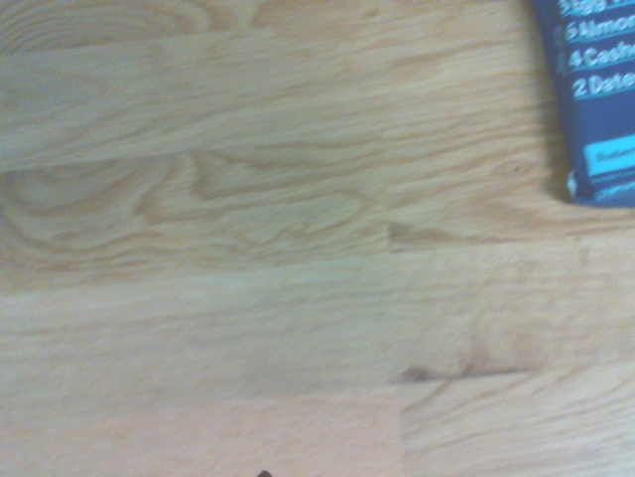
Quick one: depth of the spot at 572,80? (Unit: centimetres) Close to 24.1 cm.
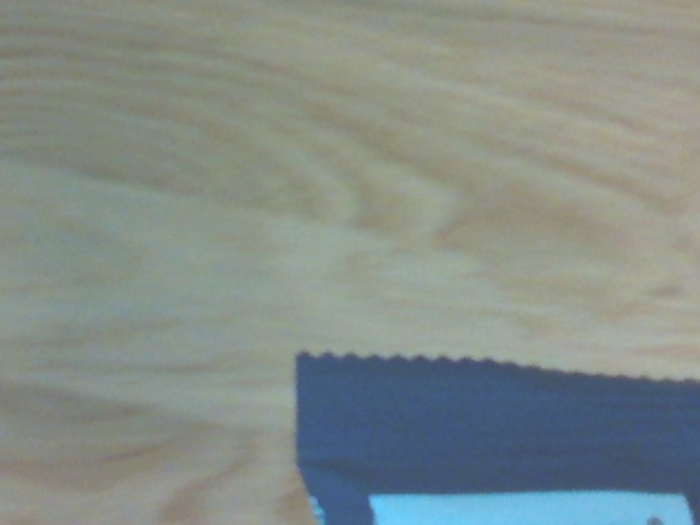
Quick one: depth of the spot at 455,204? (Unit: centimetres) Close to 30.5 cm.
